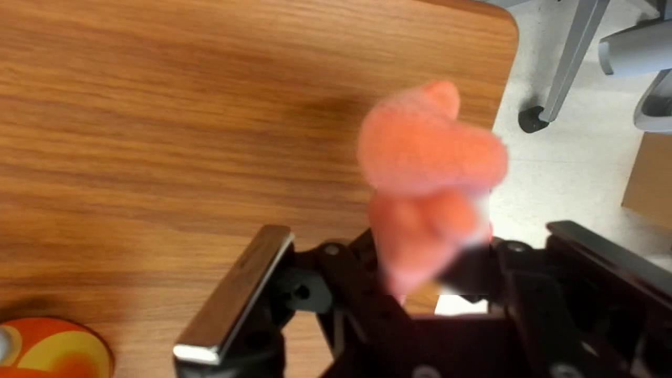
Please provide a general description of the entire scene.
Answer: A black mechanical gripper holds a soft-looking, pinkish-orange object above a brown surface with a visible grain. A colorful red, orange and yellow item lies partly in view at the lower left. Beyond the edge of the surface, a pale floor and grey furniture legs with a dark caster can be seen.
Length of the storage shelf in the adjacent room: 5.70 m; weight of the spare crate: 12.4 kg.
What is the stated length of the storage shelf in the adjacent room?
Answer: The stated length of the storage shelf is 5.70 m.
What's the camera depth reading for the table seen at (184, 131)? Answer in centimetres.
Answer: 16.3 centimetres
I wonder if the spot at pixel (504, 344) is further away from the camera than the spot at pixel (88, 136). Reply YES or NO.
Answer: NO
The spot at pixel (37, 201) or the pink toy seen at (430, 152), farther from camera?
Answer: the spot at pixel (37, 201)
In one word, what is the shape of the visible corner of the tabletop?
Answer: Rounded
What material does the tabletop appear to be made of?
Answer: The tabletop appears to be made of wood or a wood-grain laminate.
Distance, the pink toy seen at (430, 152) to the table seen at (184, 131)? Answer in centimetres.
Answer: 10.2 centimetres
